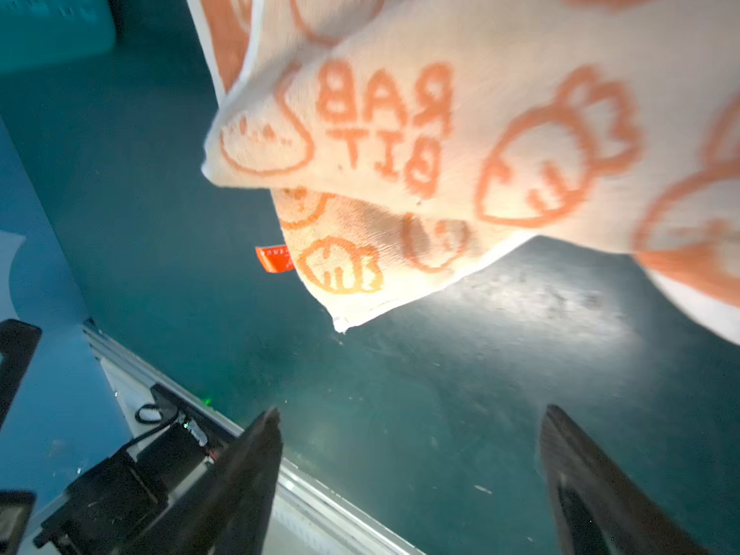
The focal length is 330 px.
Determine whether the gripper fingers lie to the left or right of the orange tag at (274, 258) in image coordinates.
right
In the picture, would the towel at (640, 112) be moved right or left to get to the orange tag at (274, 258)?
left
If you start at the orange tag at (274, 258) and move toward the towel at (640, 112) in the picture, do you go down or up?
up
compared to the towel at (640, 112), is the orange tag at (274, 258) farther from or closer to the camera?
farther
